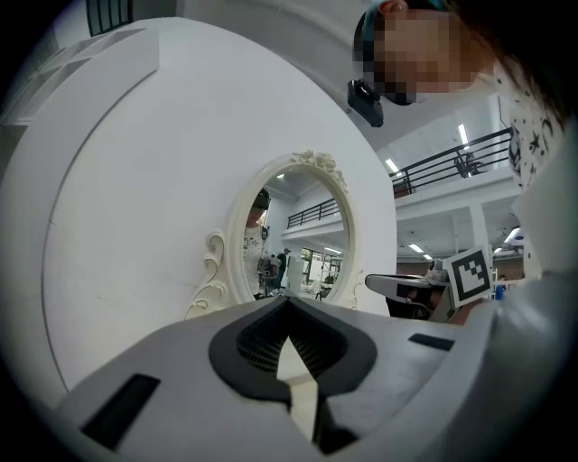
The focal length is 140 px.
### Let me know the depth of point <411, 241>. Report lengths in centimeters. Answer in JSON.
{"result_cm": 372.6}

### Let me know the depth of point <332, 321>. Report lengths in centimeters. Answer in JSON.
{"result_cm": 6.3}

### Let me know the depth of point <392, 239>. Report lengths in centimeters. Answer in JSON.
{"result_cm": 89.1}

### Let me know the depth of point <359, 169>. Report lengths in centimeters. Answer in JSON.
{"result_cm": 75.0}

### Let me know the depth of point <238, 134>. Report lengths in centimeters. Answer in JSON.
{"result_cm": 41.0}

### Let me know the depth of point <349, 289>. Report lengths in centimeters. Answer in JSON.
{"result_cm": 51.2}

